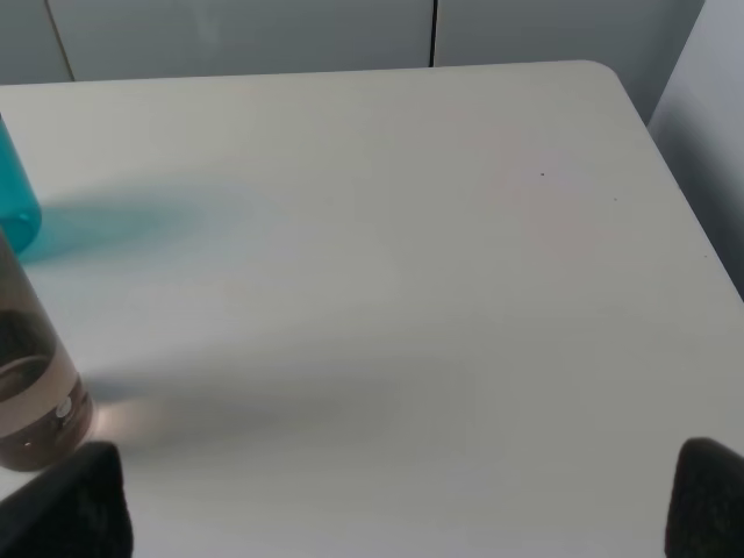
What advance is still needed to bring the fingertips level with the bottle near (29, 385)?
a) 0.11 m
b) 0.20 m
b)

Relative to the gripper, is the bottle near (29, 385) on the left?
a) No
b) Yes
b)

